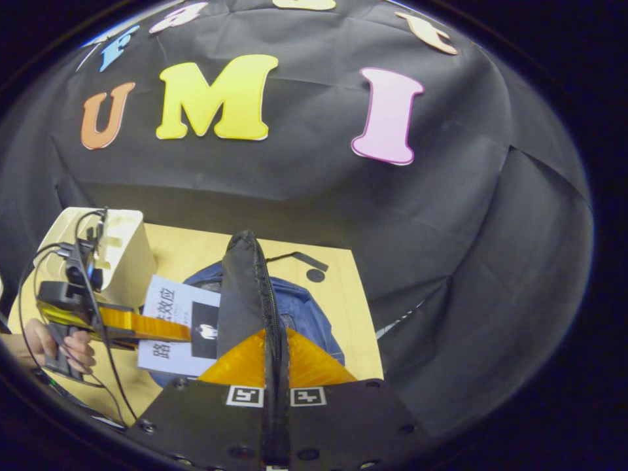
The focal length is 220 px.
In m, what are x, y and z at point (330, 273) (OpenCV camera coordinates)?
(0.056, 0.135, 0.686)

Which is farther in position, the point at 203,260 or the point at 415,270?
the point at 415,270

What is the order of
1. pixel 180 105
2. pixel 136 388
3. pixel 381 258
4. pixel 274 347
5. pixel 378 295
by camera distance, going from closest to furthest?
pixel 274 347 < pixel 136 388 < pixel 180 105 < pixel 381 258 < pixel 378 295

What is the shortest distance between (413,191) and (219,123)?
611mm

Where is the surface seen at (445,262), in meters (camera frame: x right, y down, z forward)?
(0.550, 0.107, 0.769)

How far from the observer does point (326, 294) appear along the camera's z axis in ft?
1.988

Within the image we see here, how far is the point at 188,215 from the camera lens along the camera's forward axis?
0.665 m

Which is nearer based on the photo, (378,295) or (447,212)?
(447,212)

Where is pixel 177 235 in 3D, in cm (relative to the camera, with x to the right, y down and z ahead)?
(-48.9, -1.3, 67.1)

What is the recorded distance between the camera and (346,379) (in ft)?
0.249

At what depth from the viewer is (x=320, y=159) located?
0.563 m

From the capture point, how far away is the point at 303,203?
65.1 cm

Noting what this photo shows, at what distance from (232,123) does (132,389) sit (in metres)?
0.805

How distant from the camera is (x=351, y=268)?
0.731 m

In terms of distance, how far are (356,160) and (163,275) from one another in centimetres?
66.7

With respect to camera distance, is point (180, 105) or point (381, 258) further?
point (381, 258)

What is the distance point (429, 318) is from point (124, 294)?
1138 millimetres

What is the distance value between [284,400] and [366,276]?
823 mm

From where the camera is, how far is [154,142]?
498 millimetres

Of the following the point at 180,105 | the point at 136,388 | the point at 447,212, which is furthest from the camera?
the point at 447,212

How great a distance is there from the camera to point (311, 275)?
2.152 ft

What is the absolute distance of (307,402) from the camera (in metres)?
0.056

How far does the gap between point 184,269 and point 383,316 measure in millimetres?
961
